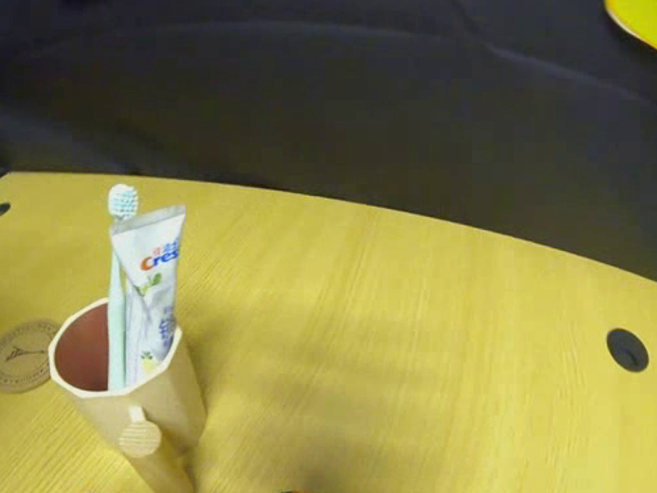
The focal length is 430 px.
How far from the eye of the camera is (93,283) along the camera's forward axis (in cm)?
38.2

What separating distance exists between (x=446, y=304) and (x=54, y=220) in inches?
20.13

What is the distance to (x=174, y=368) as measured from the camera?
196 millimetres

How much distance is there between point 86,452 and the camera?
0.222 metres

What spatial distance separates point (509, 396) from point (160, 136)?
19.39 inches

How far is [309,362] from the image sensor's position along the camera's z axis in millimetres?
308

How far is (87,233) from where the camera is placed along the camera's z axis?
467mm

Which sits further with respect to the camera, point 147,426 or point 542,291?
point 542,291

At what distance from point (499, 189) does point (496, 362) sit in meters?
0.206

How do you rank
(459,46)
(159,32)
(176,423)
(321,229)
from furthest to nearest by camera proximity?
(321,229) → (159,32) → (459,46) → (176,423)

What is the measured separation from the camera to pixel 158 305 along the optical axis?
0.187 meters

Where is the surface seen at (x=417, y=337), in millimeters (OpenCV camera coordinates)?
(75, 78, 334)

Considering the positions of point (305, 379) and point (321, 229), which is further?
point (321, 229)

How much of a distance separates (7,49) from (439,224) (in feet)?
1.902

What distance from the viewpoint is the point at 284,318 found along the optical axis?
346 mm

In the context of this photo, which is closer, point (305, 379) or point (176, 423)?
point (176, 423)

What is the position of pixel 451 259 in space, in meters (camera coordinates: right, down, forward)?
(0.128, 0.011, 0.425)

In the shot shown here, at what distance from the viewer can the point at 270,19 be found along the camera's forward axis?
1.098ft

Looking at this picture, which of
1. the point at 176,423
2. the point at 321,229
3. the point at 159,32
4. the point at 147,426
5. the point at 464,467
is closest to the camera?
the point at 147,426

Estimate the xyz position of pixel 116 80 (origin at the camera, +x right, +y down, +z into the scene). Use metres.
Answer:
(-0.224, -0.232, 0.419)

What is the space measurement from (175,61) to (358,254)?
292 millimetres

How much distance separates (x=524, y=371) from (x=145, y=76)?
1.606 ft

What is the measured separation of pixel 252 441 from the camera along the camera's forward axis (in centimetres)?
24.6
